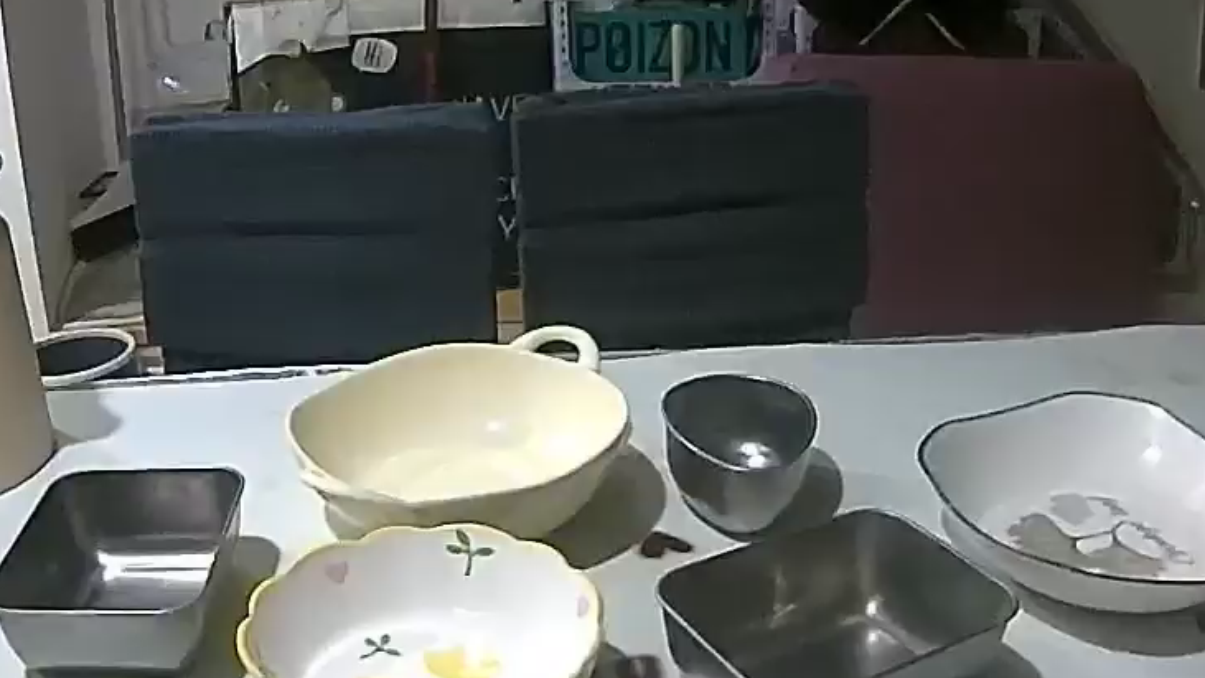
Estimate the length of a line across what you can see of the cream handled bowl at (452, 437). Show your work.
Real size ≈ 18.1 cm
Edge pixels: (298, 466), (630, 423)
Size in the image = √((630 - 298)² + (466 - 423)²) = 335 px
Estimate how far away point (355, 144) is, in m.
1.212
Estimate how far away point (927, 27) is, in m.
2.114
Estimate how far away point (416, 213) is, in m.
1.230
